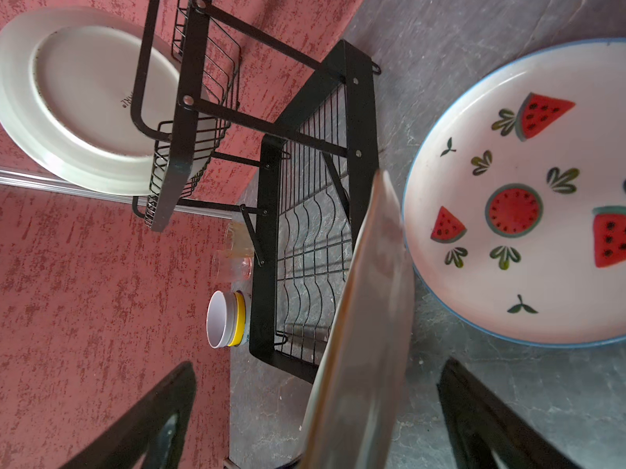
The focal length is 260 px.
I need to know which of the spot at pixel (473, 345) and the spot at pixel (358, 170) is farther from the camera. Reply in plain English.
My answer is the spot at pixel (358, 170).
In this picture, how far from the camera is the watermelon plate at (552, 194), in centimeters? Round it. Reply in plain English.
Looks like 19 cm.
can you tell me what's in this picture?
a gripper's view of a gray counter with a few plates, a black two-level dish rack, and some small cups near a reddish textured wall.
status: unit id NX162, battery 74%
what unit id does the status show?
the unit id is NX162.
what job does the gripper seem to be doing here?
it looks like it's handling dishes, probably moving them to or from a rack.
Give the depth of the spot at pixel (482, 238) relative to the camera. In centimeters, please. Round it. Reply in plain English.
Roughly 23 cm from the viewpoint.
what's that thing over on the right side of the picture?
it's a round, light-colored plate with a blue rim and fruit designs on it.
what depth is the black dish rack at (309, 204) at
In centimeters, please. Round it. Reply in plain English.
Close to 46 cm.
